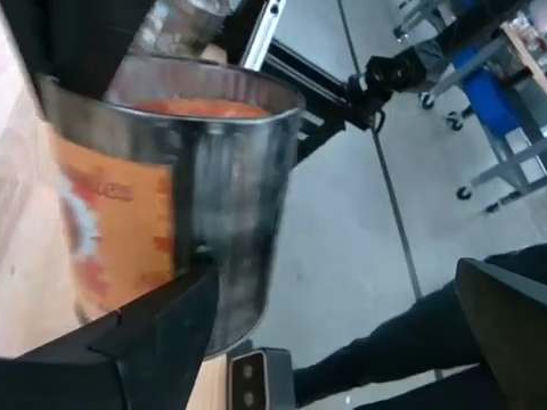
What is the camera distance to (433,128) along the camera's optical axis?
3.542m

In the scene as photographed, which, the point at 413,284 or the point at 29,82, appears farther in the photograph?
the point at 413,284

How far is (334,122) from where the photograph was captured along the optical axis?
0.623 meters

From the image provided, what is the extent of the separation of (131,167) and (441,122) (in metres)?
4.237

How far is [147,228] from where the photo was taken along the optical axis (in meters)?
0.102

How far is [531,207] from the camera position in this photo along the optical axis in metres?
4.053

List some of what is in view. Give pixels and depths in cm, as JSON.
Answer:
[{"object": "jar", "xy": [173, 194], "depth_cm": 9.6}]

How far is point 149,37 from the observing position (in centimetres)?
38.8

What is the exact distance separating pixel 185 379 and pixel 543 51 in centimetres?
399.8

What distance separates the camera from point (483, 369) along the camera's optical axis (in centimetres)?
47.1

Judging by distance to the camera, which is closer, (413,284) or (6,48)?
(6,48)

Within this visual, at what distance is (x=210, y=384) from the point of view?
0.280 metres

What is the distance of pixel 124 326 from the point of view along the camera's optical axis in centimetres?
6.9

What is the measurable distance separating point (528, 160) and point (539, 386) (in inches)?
140.20

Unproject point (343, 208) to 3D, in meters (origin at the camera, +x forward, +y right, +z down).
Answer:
(1.966, 0.379, 0.021)

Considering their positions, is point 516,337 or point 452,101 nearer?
point 516,337

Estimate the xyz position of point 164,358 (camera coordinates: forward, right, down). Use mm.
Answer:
(76, -22, 31)
